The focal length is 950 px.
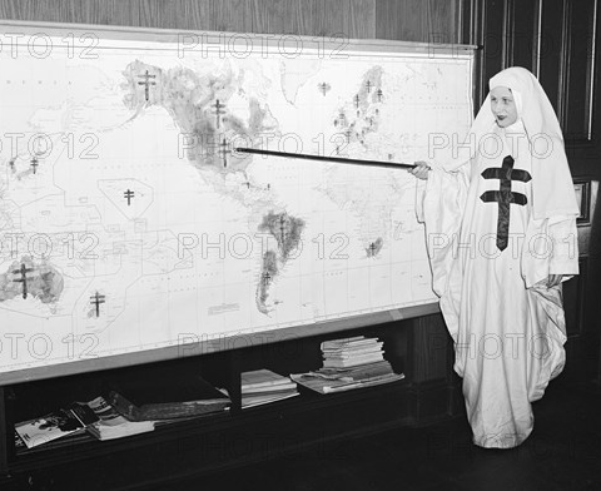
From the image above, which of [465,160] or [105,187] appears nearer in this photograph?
[105,187]

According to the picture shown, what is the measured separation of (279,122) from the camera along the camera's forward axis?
10.8 feet

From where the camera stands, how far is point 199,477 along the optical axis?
132 inches

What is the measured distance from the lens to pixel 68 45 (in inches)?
112

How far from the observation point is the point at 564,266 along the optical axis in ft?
11.5

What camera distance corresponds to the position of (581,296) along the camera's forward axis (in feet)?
14.3

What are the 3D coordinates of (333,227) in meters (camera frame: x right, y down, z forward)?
(0.12, -0.07, 3.49)

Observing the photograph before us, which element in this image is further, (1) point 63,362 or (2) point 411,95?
(2) point 411,95

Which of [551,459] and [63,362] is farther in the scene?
[551,459]

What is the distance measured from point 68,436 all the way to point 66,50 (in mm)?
1256

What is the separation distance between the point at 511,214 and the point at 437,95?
21.5 inches

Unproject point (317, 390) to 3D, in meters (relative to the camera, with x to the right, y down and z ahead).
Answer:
(0.06, 0.55, 3.66)

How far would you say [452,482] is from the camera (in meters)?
3.31

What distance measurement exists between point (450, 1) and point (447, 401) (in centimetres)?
162

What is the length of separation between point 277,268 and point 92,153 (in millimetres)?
796

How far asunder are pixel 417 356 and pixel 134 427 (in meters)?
1.23

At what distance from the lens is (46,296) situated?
2914 millimetres

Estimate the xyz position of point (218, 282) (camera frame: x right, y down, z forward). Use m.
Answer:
(-0.28, 0.13, 3.23)

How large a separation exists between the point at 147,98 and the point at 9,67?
1.43ft

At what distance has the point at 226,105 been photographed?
125 inches

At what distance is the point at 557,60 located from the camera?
13.4ft
